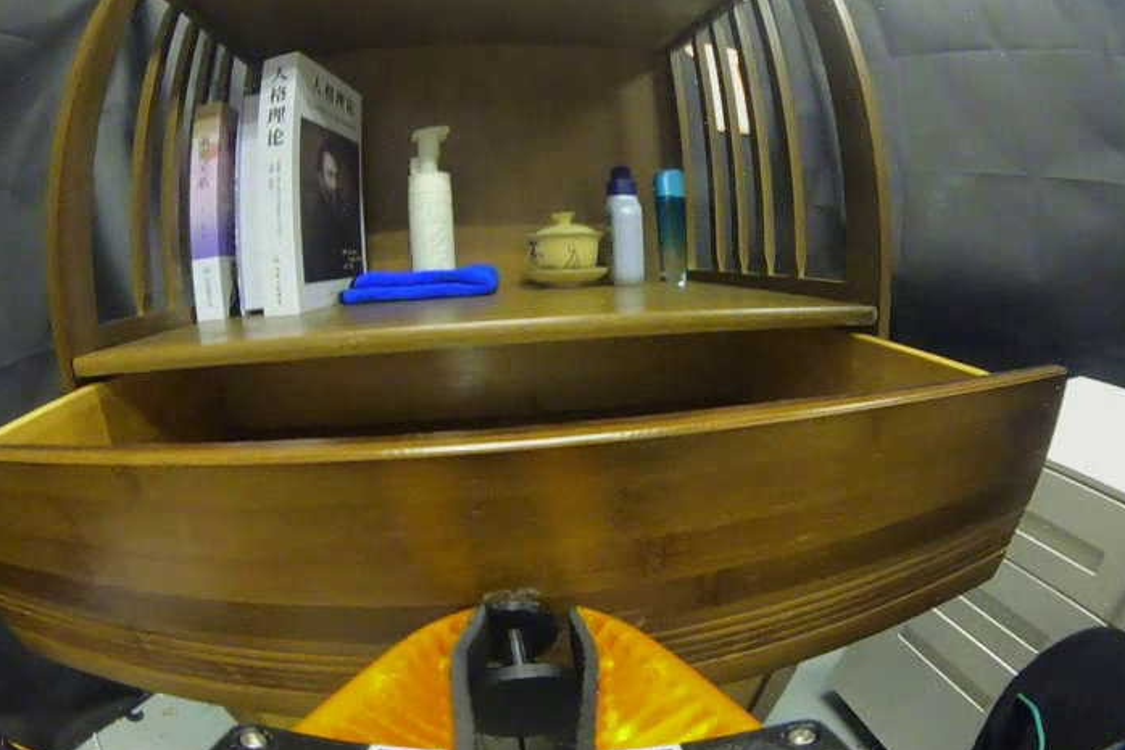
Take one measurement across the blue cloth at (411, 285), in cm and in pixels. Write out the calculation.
Real span: about 14.2 cm
Opposite edges: (343, 292), (499, 278)
Span in pixels = sqrt((499 - 343)^2 + (292 - 278)^2) = 157 px
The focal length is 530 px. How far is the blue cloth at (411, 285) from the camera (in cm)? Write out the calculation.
Depth = focal length * real span / span in pixels = 530 * 14.2 / 157 = 47.9 cm
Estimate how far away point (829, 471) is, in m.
0.147
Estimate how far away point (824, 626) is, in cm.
16.6
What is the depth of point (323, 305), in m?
0.441
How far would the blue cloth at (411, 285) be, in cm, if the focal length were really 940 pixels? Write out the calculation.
Depth = focal length * real span / span in pixels = 940 * 14.2 / 157 = 85.0 cm
